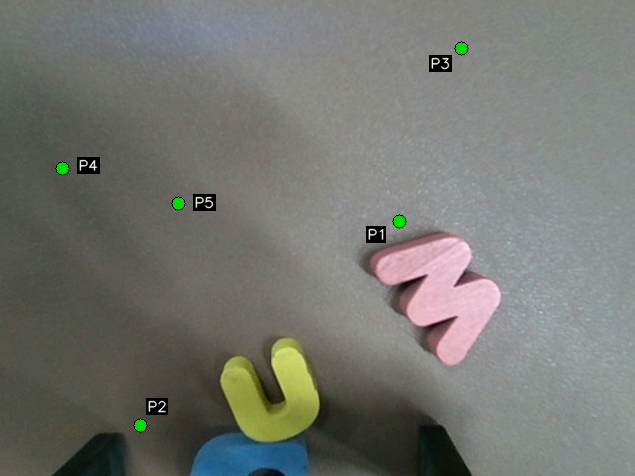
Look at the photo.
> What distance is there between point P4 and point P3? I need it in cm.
roughly 11.0 cm
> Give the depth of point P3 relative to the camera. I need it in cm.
I'd say 13.4 cm.
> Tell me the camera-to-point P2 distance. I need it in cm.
Close to 13.8 cm.
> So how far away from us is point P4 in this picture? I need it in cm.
Estimated at 13.0 cm.
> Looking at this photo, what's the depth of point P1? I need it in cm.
Close to 13.7 cm.
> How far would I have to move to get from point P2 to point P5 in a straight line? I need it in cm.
Somewhere around 6.4 cm.
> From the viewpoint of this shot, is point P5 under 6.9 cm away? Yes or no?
no
